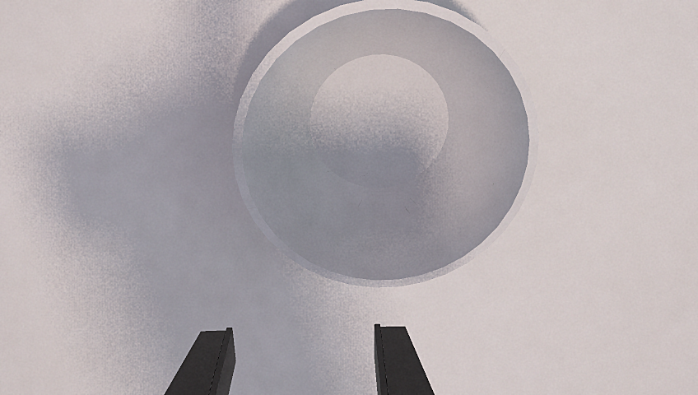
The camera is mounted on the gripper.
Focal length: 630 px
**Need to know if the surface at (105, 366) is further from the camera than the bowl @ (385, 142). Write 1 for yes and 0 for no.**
1

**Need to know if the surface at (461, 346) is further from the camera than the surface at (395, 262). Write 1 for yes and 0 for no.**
1

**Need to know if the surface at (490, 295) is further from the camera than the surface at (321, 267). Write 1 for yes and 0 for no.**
1

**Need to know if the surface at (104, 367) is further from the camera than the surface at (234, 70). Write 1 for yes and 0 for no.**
1

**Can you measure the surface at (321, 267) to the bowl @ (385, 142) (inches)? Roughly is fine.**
2 inches

